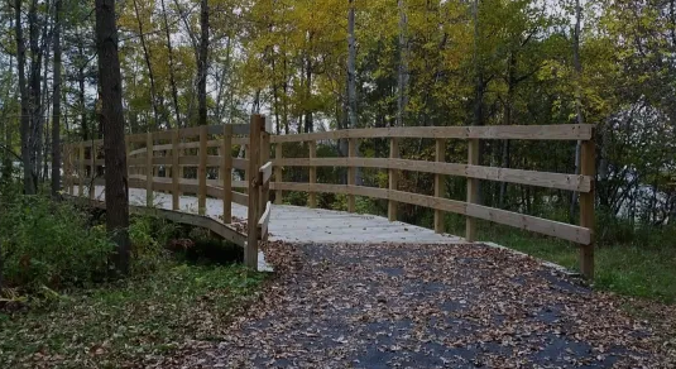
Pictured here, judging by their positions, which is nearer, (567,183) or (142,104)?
(567,183)

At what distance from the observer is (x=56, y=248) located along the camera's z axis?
783 cm

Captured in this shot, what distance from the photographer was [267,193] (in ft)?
26.0

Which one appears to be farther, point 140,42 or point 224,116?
point 224,116

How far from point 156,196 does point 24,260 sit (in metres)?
6.94

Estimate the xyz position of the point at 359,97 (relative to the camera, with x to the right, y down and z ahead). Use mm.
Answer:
(684, -2787, 21207)

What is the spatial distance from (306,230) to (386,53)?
10493 mm

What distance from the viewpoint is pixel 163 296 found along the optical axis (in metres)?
6.41

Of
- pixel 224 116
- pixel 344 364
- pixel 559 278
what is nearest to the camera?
pixel 344 364

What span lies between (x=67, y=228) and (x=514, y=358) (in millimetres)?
5859

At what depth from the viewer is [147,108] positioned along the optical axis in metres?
25.9

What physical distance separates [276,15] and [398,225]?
39.5 feet

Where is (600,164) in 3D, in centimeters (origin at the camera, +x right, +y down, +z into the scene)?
(536, -40, 1364)

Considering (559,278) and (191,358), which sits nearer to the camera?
(191,358)

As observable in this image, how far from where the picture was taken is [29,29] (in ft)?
50.6

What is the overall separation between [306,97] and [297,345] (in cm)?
1805

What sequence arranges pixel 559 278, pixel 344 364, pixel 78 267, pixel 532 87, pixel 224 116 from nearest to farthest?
pixel 344 364
pixel 559 278
pixel 78 267
pixel 532 87
pixel 224 116

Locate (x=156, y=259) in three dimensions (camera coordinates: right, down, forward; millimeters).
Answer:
(-2412, 995, 8665)

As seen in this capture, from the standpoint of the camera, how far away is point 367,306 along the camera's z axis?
556 cm

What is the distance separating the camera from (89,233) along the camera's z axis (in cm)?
836

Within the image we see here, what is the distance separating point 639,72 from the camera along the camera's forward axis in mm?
10981

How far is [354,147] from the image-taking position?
407 inches

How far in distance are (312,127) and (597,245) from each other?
15.5m
